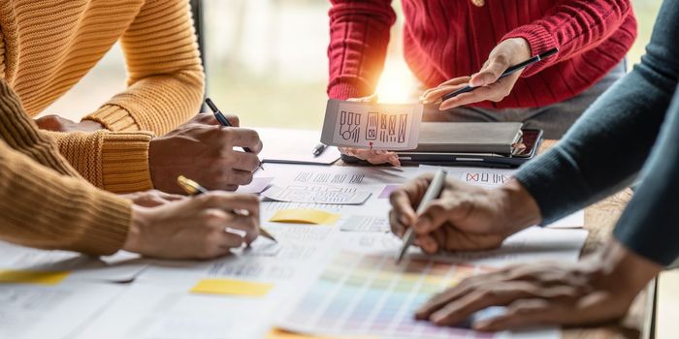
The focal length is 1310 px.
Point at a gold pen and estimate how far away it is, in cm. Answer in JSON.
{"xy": [202, 190], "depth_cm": 135.2}
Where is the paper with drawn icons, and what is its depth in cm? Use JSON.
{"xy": [371, 125], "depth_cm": 156.3}
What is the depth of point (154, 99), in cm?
176.0
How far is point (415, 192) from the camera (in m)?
1.32
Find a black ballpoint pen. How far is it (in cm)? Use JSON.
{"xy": [505, 73], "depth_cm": 159.1}
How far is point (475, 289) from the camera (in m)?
1.15
